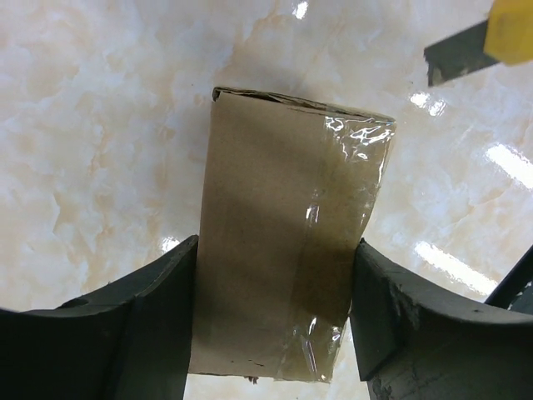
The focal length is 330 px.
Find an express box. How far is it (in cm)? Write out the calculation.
Location: (283, 192)
Opposite edges: (200, 229), (356, 246)
Apparent size = √((356 − 200)² + (246 − 229)²) = 157 px
True size ≈ 5.7 cm
Depth = focal length × true size / apparent size = 330 × 5.7 / 157 = 12.0 cm
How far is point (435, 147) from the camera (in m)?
0.219
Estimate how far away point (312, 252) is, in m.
0.117
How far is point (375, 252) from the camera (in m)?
0.117
